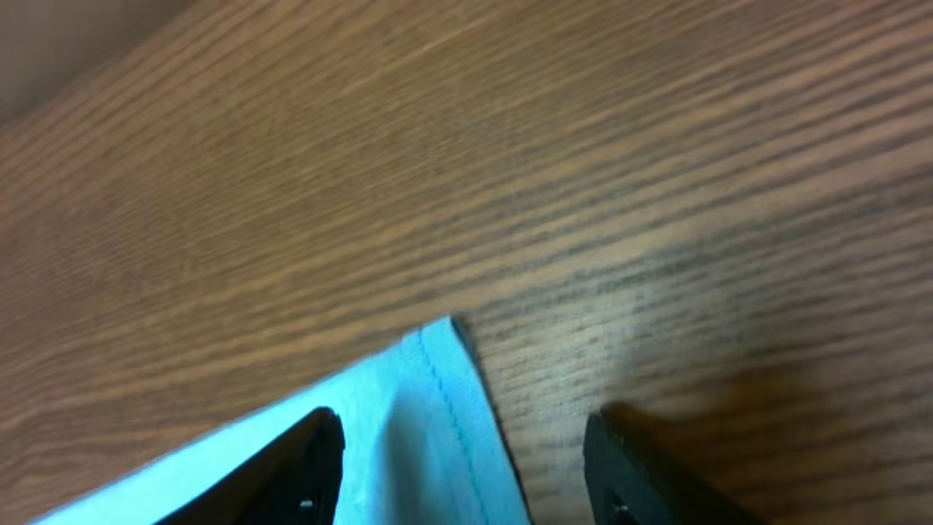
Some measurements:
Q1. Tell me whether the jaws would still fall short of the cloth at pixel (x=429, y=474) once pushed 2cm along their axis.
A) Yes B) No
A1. B

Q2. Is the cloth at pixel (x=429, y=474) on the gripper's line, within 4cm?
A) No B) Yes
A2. B

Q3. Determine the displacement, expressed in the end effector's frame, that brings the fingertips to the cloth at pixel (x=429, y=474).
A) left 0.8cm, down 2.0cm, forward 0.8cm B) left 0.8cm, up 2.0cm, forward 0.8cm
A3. A

